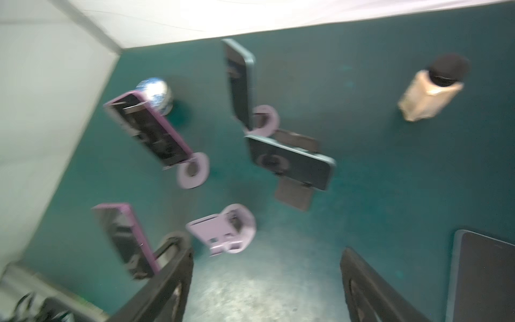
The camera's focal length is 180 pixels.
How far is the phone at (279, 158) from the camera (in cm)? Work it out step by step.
Physical size ≈ 13.9 cm
Edge pixels: (249, 148), (331, 175)
Apparent size = √((331 − 249)² + (175 − 148)²) = 86 px
Depth = focal length × physical size ÷ apparent size = 180 × 13.9 ÷ 86 = 29.1 cm
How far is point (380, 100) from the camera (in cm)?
36.5
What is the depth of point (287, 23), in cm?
50.0
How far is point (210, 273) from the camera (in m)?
0.353
